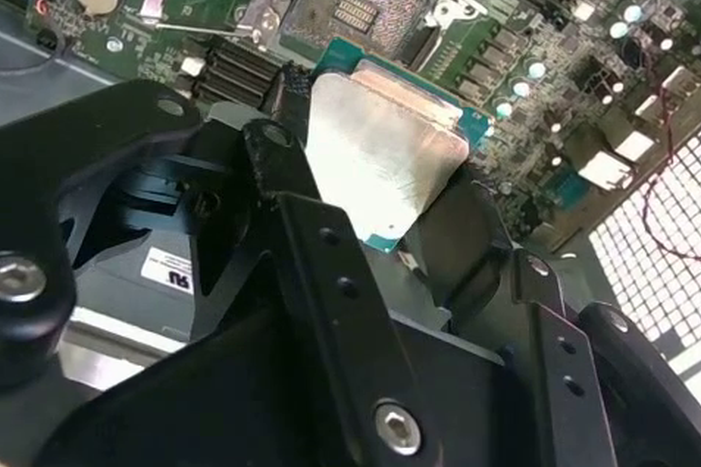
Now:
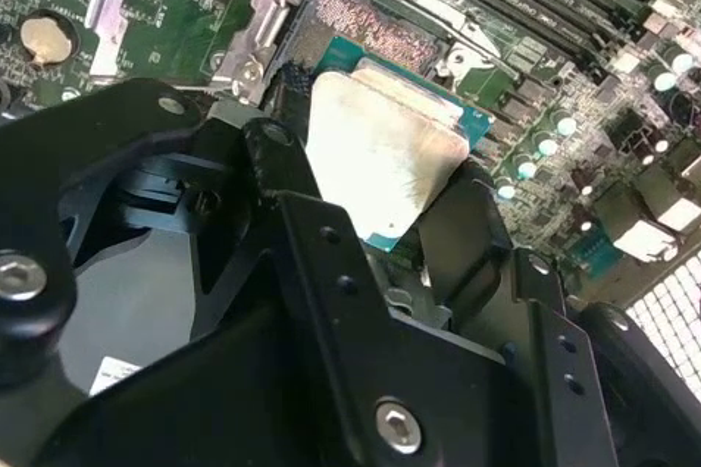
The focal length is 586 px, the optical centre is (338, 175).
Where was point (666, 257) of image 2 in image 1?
[624, 185]
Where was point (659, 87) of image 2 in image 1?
[614, 35]
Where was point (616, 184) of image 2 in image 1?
[582, 124]
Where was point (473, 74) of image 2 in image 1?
[457, 24]
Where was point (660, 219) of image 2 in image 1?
[618, 151]
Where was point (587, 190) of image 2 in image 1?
[556, 127]
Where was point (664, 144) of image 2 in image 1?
[620, 86]
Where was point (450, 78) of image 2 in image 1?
[437, 28]
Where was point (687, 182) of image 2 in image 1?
[641, 121]
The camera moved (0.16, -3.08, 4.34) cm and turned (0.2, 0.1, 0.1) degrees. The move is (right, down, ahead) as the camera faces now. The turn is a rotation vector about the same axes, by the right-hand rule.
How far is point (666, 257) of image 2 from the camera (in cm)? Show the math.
In image 1: (624, 185)
Lens distortion: small
With the camera's turn undone = (624, 185) rotated by (-0.2, -0.1, -0.1) degrees = (623, 187)
Disparity in y = 187 - 257 = -70 px
Pixels from centre = 187 - 175 = 12 px
Depth = (focal length * move down - pixels from centre * move ahead) / disparity = (586 * (-3.08) - 12 * 4.34) / (-70) = (-1804.88 - 52.08) / (-70) = -1856.96 / (-70) = 26.5 cm
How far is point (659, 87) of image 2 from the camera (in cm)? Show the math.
In image 1: (614, 35)
Lens distortion: small
With the camera's turn undone = (614, 35) rotated by (-0.2, -0.1, -0.1) degrees = (612, 37)
Disparity in y = 37 - 87 = -50 px
Pixels from centre = 37 - 175 = -138 px
Depth = (focal length * move down - pixels from centre * move ahead) / disparity = (586 * (-3.08) - (-138) * 4.34) / (-50) = (-1804.88 - (-598.92)) / (-50) = -1205.96 / (-50) = 24.1 cm
